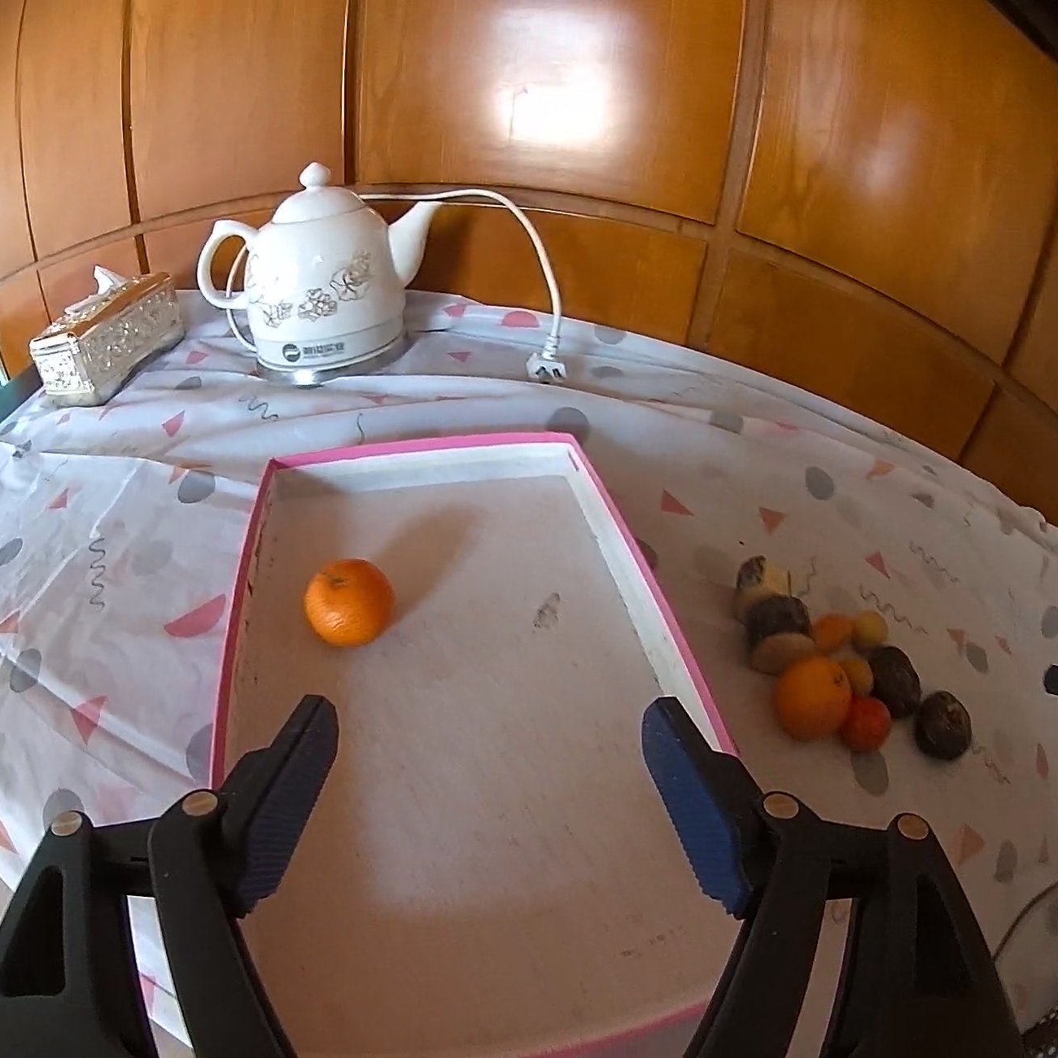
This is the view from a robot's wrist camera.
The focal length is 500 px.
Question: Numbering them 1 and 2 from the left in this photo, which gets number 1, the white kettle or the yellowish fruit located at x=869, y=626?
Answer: the white kettle

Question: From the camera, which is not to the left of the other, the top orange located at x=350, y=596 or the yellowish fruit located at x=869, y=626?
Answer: the yellowish fruit

